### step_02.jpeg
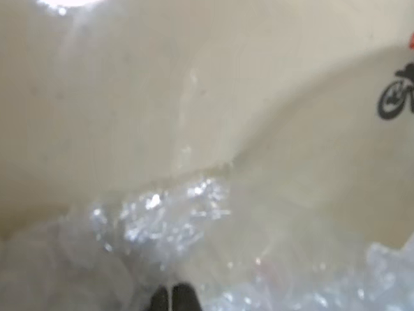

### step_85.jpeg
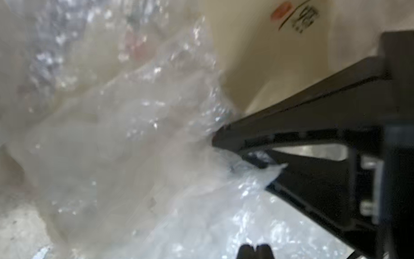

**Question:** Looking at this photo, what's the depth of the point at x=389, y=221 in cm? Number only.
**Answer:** 10.1

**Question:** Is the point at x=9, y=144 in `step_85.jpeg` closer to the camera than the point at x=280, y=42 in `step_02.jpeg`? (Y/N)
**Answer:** N

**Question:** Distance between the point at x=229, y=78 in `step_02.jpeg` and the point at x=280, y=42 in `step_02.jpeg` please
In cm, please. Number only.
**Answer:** 1.5

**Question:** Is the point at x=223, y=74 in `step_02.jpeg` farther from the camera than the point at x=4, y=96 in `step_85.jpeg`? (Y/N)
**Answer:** N

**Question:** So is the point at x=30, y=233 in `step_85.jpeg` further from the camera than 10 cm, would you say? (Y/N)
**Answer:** Y

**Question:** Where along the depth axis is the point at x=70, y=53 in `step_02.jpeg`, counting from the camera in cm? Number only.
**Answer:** 7.6

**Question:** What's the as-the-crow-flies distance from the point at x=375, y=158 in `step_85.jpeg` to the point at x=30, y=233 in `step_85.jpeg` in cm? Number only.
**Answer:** 13.4

